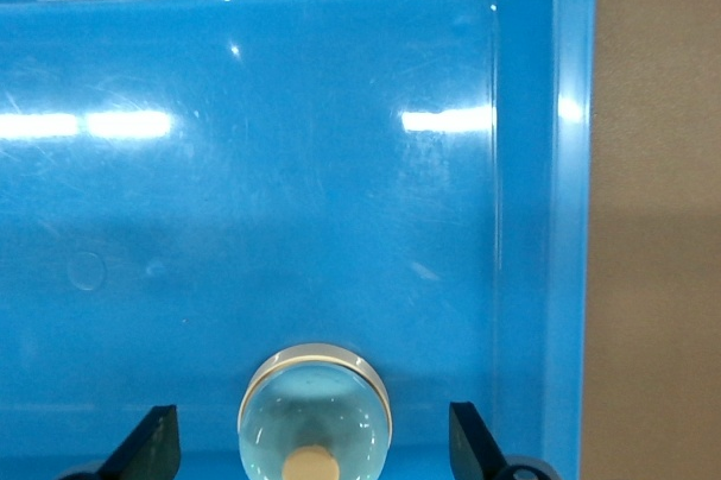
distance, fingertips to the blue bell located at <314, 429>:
0.8 cm
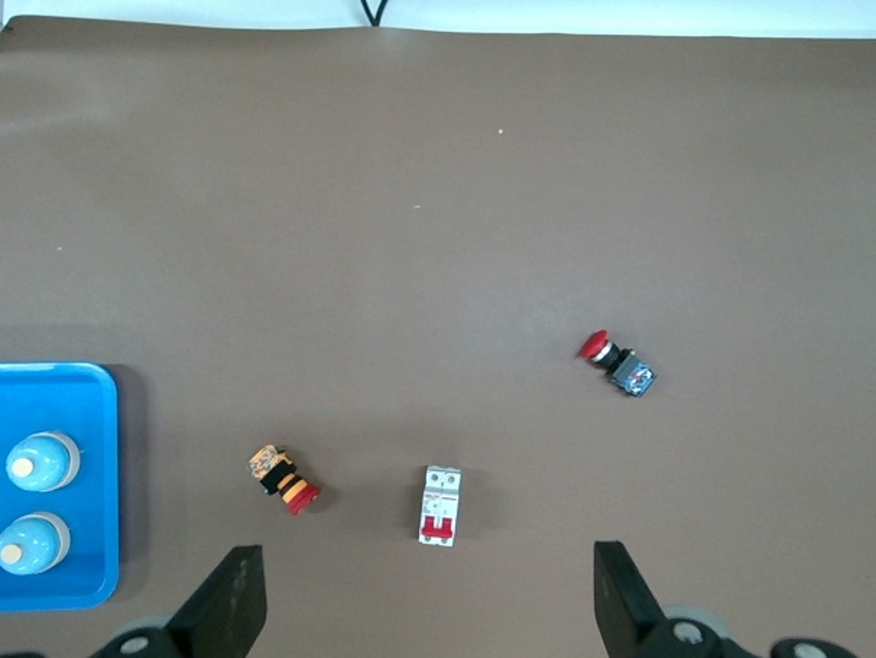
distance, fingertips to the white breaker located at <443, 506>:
40.9 cm
